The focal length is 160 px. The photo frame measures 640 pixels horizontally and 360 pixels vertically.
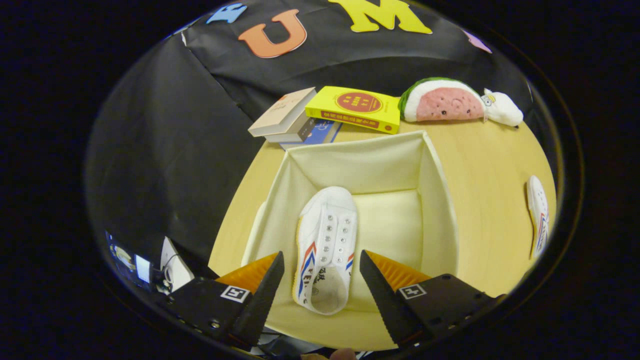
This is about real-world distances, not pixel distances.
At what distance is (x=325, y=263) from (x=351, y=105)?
1.454ft

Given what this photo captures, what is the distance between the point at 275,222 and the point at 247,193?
1.135 feet

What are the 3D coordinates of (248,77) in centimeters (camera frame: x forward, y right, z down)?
(59.1, -40.3, -64.3)

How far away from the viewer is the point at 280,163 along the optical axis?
0.502m

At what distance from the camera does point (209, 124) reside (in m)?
0.636

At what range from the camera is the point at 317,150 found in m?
0.216

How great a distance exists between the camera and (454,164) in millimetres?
276

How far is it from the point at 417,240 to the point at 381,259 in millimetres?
152

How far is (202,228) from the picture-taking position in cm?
69.1

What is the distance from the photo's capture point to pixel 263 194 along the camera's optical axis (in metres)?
0.452

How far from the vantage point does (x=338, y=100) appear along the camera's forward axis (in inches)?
16.57

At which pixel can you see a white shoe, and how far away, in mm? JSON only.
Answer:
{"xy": [326, 250], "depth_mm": 221}

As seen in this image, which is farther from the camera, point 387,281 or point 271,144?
point 271,144

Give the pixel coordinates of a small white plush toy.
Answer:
(502, 110)

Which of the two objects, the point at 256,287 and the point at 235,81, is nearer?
the point at 256,287

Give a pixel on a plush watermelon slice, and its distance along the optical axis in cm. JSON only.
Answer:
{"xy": [442, 102], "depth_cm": 28.8}

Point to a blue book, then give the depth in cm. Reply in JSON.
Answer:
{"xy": [320, 134], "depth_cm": 45.3}

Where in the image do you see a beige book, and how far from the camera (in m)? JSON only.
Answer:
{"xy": [282, 112], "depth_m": 0.451}

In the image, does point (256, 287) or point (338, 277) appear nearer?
point (256, 287)

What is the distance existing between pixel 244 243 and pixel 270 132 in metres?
0.376

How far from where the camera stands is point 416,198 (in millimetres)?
260

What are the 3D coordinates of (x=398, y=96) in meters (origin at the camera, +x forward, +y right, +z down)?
(0.556, 0.325, -0.438)

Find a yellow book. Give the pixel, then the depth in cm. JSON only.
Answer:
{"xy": [355, 107], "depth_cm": 39.8}
